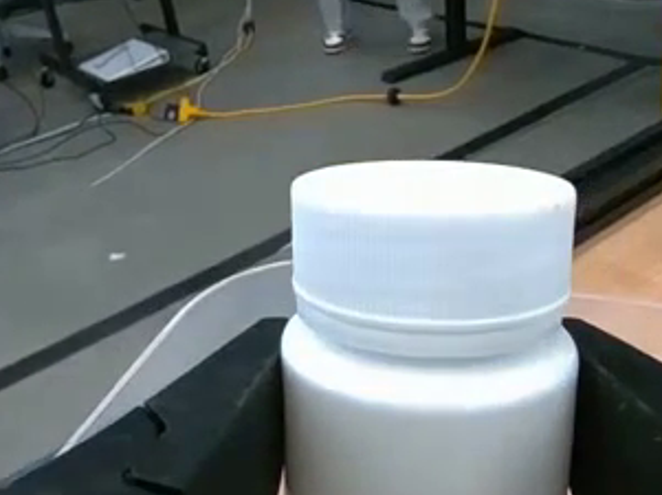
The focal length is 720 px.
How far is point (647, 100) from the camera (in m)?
2.25
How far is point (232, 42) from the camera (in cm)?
320.8
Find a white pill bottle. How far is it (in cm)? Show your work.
Location: (429, 361)
Edges: (287, 389), (575, 389)
Size in pixels = 575 - 287 = 288 px
Real size: about 3.7 cm
Distance from the camera = focal length * real size / size in pixels = 720 * 3.7 / 288 = 9.2 cm
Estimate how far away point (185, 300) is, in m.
1.62
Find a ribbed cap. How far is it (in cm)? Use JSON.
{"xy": [429, 240], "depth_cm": 8.5}
